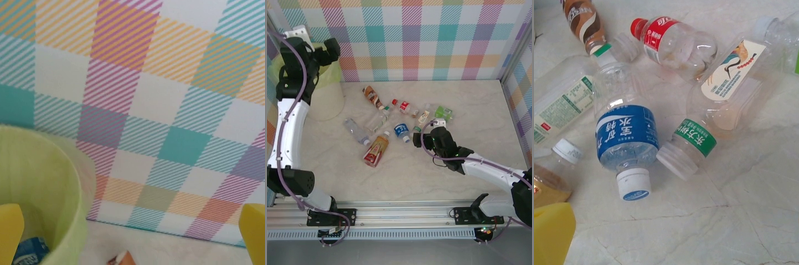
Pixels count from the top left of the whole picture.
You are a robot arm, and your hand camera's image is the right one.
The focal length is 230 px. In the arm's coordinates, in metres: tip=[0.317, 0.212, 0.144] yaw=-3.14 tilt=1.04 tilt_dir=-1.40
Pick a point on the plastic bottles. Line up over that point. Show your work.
Plastic bottles: pixel (626, 139)
Where the gripper would land: (725, 242)
Error right in the image ≈ -0.076 m
Error up in the image ≈ 0.083 m
Image right, in the arm's axes = (cos(yaw), sin(yaw)) = (cos(-3.14), sin(-3.14)) = (-1.000, -0.002)
Image up, in the arm's axes = (-sin(yaw), cos(yaw)) = (0.002, -1.000)
Move = error right · image right + error up · image up = -0.076 · (-1.000, -0.002) + 0.083 · (0.002, -1.000) = (0.076, -0.083) m
Target = tip + move = (0.317, 0.212) + (0.076, -0.083) = (0.393, 0.129) m
Length of the move = √(0.076² + (-0.083)²) = 0.113 m
Lined up already (within 0.02 m)? 0.113 ≥ 0.02, so no
